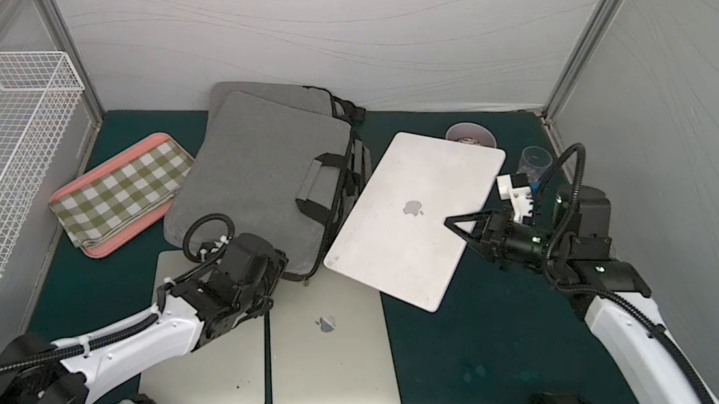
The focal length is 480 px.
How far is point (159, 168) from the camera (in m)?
1.116
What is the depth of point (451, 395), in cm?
80.8
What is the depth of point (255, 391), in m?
0.816
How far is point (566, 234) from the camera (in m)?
0.621
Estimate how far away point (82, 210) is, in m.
1.038
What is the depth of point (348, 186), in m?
1.016
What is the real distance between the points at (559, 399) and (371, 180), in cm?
44.0
